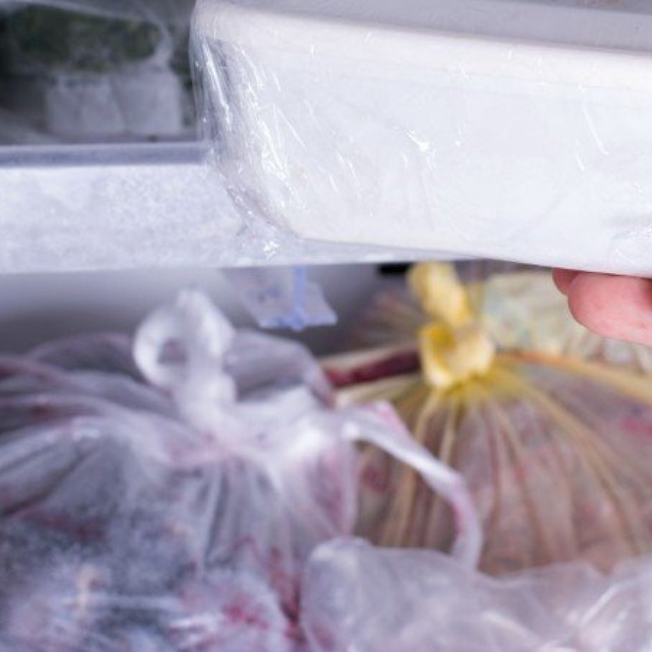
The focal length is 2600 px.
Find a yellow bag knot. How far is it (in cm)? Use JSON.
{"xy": [448, 328], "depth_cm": 85.1}
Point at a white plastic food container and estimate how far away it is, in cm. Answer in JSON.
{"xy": [583, 101], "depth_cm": 53.7}
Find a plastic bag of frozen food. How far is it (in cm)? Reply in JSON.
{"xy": [106, 490], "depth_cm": 76.2}
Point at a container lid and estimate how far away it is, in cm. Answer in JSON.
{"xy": [593, 12], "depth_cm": 55.2}
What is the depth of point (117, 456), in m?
0.775
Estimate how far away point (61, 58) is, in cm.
71.4
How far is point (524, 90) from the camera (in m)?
0.538
